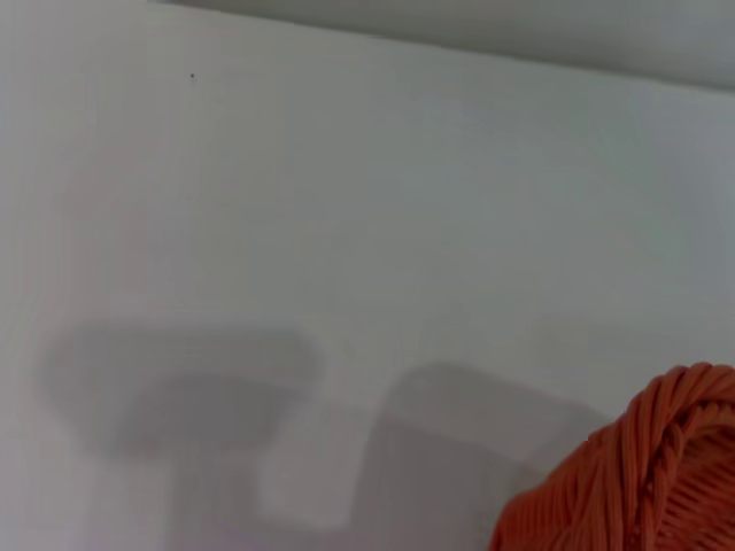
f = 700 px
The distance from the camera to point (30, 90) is 0.314 m.
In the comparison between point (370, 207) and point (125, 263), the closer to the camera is point (125, 263).
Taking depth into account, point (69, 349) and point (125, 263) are 0.042 m apart.
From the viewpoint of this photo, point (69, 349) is 0.266 m away.
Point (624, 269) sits 0.374 m from the camera.
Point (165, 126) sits 0.327 m from the camera.
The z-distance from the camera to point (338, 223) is 0.331 m.
